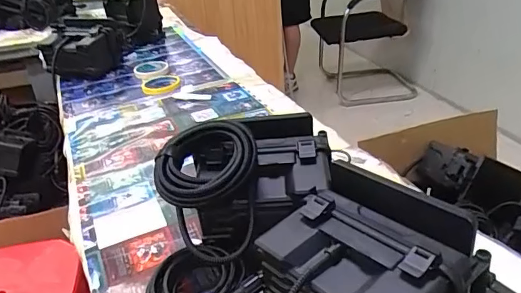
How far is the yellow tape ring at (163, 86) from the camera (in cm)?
107.1
